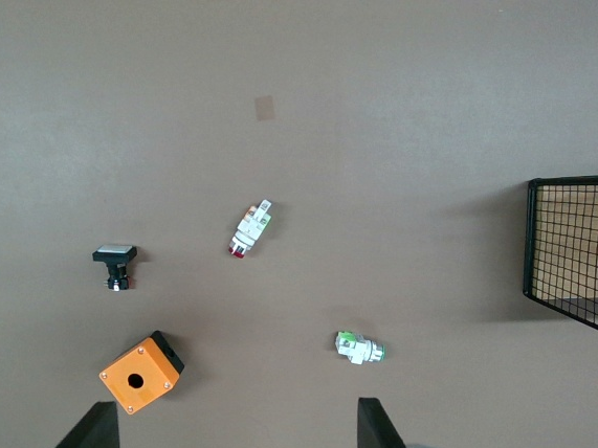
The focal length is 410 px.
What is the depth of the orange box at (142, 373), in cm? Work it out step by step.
Physical size ≈ 7.3 cm
Edges: (127, 352), (159, 396)
Apparent size = √((159 - 127)² + (396 - 352)²) = 54 px
Distance = focal length · physical size / apparent size = 410 · 7.3 / 54 = 55.4 cm
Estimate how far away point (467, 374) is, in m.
0.578
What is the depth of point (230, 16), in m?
0.512
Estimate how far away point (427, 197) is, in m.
0.537
